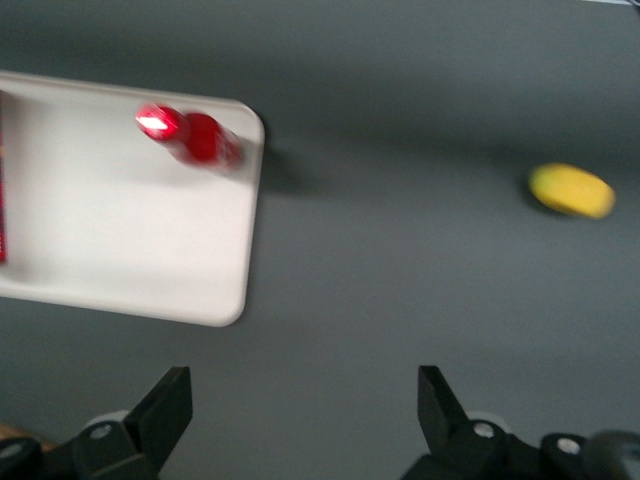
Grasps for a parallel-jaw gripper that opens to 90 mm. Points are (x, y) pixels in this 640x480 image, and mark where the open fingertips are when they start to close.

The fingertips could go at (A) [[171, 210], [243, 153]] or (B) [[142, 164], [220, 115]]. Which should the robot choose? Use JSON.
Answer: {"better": "B", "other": "misses"}

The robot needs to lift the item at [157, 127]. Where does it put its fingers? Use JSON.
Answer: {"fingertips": [[168, 93], [182, 170]]}

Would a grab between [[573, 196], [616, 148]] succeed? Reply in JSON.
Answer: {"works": false, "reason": "finger_hits_object"}

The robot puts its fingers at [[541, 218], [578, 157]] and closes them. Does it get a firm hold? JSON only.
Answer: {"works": true}

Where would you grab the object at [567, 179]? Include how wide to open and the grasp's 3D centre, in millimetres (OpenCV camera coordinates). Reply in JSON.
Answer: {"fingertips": [[550, 215], [575, 163]], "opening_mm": 66, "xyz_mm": [277, -59, 444]}

